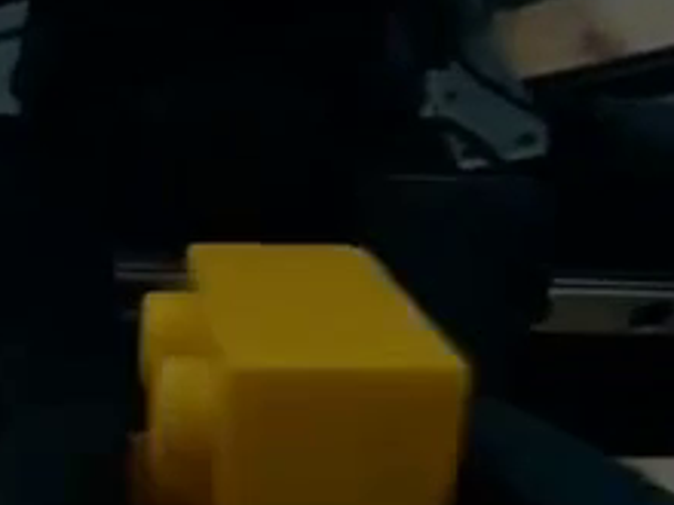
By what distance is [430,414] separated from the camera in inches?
3.15

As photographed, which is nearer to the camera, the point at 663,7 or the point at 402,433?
the point at 402,433

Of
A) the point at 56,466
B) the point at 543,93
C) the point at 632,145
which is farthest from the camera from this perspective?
the point at 543,93

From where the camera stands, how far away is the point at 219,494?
79mm

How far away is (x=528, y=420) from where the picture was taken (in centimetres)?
9.2

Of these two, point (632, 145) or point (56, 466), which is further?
point (632, 145)

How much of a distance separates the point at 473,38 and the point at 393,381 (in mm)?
577

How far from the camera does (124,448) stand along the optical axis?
0.09 meters

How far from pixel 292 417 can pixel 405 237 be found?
0.06 meters

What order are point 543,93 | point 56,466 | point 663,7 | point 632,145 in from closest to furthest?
point 56,466 → point 632,145 → point 543,93 → point 663,7

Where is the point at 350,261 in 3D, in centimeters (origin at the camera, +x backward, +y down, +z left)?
(-10.2, 0.1, -0.1)

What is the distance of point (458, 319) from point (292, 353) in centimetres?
6.0

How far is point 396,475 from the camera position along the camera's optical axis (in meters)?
0.08

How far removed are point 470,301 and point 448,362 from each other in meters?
0.06

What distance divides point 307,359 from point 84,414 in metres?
0.02

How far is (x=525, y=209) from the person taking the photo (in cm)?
14.1

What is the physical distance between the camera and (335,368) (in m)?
0.08

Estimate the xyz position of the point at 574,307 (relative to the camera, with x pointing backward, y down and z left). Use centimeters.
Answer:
(-15.8, 0.8, -3.5)

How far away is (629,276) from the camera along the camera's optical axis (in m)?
0.16

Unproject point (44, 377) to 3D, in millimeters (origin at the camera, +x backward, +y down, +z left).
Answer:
(-120, 16, 36)

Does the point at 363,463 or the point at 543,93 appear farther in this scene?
the point at 543,93

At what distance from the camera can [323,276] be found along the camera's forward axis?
97mm
